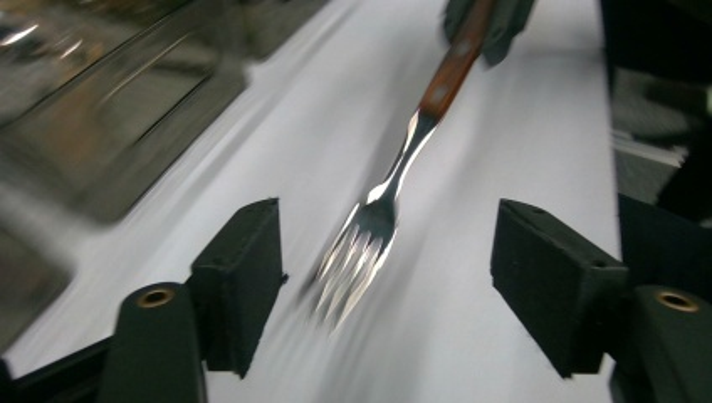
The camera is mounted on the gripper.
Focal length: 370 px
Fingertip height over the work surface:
7.8 centimeters.
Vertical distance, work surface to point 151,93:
4.8 centimeters.
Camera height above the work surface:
17.4 centimeters.
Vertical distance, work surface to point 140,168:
1.8 centimeters.
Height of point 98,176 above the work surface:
3.2 centimeters.
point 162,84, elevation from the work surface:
4.7 centimeters.
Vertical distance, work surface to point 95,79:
7.1 centimeters.
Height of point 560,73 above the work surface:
0.0 centimeters.
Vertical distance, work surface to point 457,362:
0.0 centimeters.
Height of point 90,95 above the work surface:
6.7 centimeters.
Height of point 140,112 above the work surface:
4.4 centimeters.
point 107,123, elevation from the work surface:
5.1 centimeters.
